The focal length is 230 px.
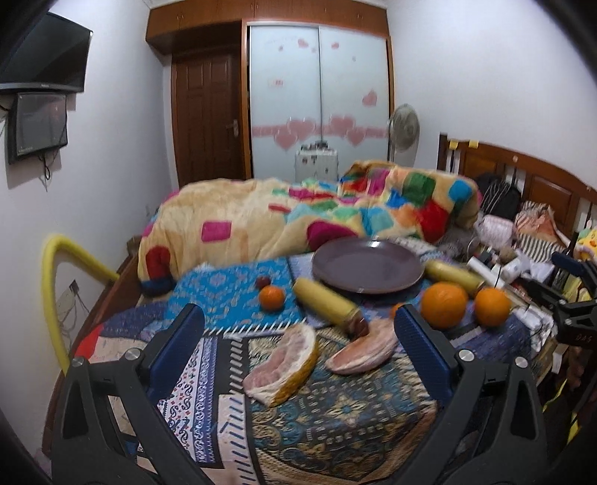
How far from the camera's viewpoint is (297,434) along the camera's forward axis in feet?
0.479

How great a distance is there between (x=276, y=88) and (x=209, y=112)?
960 millimetres

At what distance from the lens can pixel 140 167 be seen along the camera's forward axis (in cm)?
166.6

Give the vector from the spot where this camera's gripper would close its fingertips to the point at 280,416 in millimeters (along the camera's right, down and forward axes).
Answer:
(-17, 127, 34)

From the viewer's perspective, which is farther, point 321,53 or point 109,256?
point 321,53

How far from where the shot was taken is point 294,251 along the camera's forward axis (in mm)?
600

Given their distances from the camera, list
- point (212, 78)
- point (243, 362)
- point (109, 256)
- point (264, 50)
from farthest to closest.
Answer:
1. point (212, 78)
2. point (264, 50)
3. point (109, 256)
4. point (243, 362)

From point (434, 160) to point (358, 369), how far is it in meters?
1.989

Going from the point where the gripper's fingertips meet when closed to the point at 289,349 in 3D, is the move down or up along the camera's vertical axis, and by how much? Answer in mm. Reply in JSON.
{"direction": "down", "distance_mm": 81}

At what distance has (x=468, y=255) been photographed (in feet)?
2.390

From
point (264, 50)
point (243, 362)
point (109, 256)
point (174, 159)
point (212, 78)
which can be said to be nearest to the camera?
point (243, 362)

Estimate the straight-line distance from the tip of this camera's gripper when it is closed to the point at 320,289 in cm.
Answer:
17.7

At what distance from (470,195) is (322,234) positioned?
567 millimetres

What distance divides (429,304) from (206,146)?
110.05 inches

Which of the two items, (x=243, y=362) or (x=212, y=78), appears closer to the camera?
(x=243, y=362)

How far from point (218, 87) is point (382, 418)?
116.79 inches

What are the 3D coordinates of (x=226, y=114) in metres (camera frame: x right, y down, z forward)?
(-0.852, -1.476, 2.305)

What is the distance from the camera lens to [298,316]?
0.300m

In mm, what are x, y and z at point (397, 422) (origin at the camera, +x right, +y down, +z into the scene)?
(90, 167, 145)

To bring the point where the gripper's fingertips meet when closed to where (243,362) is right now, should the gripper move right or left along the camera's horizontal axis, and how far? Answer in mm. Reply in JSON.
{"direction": "left", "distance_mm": 63}

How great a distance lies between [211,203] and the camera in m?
0.749

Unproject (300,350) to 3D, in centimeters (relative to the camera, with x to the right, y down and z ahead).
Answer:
(0.1, 11.5, 22.0)

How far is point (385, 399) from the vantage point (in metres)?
0.170

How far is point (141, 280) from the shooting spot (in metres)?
0.590

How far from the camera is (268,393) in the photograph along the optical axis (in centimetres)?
18.1

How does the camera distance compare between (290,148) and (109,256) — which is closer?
(109,256)

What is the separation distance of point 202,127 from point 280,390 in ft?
9.312
